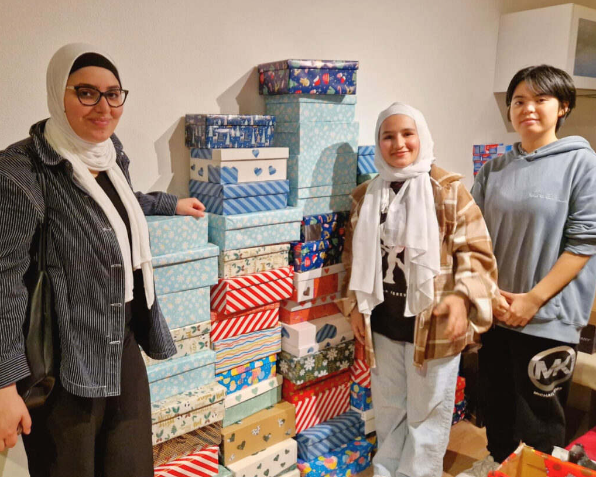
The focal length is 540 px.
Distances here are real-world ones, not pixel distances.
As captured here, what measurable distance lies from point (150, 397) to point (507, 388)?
1217 mm

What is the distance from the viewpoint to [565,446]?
89.6 inches

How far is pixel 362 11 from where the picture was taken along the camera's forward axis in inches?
92.0

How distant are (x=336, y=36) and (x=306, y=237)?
90cm

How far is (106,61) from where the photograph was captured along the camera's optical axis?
3.98 ft

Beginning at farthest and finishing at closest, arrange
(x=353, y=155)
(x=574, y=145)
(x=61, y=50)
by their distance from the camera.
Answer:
(x=353, y=155) → (x=574, y=145) → (x=61, y=50)

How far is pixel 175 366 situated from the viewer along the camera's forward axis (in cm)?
165

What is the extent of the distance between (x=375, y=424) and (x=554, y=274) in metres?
0.88

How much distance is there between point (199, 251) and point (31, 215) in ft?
2.06

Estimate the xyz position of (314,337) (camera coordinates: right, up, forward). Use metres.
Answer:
(0.06, -0.37, 2.01)

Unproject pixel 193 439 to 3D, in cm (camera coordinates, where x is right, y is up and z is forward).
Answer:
(-33, -64, 174)

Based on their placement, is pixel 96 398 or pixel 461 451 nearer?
pixel 96 398

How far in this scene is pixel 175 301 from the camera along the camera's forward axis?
5.42 ft

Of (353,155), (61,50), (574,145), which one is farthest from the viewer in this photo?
(353,155)

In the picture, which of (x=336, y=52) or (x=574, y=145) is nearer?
(x=574, y=145)

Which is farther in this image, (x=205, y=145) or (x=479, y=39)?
(x=479, y=39)

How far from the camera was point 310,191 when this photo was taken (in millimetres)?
1959

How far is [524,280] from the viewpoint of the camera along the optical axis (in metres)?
1.79

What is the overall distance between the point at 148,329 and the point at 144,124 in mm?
717

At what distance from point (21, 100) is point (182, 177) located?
1.81 feet

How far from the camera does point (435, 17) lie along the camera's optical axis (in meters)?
2.68

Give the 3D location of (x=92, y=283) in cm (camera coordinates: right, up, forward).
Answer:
(-45, -10, 118)

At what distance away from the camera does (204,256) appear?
169cm
